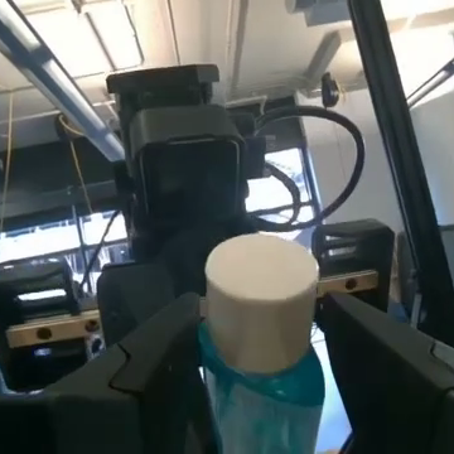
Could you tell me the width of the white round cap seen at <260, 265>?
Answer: 22 mm
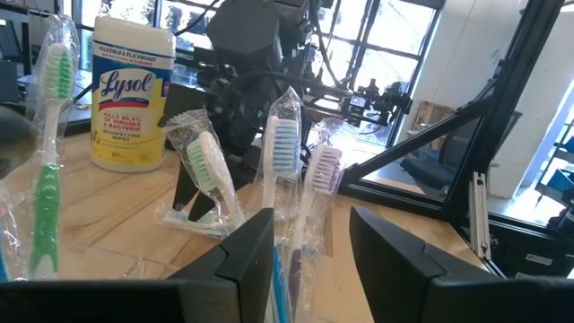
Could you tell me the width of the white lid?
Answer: 33 mm
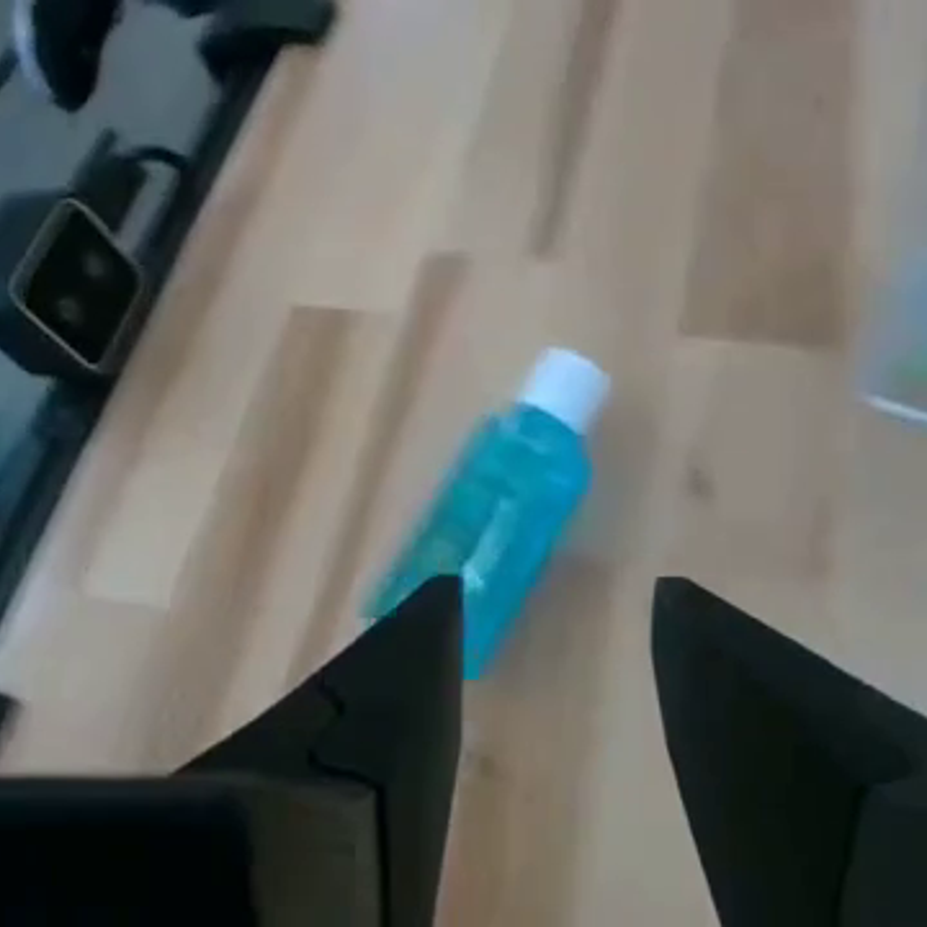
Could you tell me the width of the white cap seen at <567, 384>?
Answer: 21 mm
